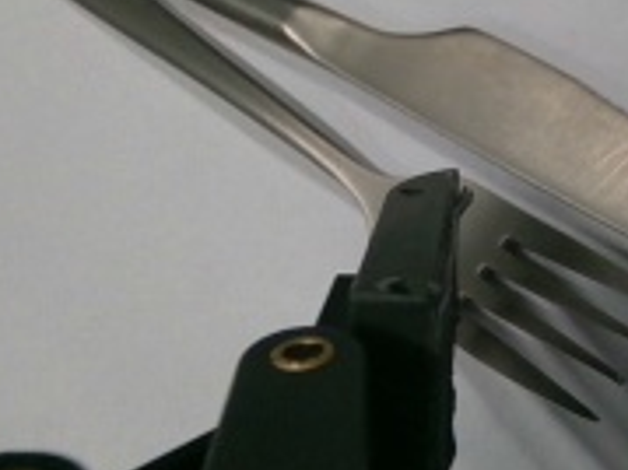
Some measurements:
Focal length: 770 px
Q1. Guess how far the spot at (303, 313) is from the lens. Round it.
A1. 5 in

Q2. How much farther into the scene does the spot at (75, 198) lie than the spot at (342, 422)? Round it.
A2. 4 in

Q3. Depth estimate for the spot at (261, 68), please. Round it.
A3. 6 in

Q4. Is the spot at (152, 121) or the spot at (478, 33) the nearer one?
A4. the spot at (478, 33)

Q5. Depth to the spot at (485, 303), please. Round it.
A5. 5 in

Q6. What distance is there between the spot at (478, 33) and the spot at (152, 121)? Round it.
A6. 3 in

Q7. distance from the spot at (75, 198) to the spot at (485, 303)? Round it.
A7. 4 in

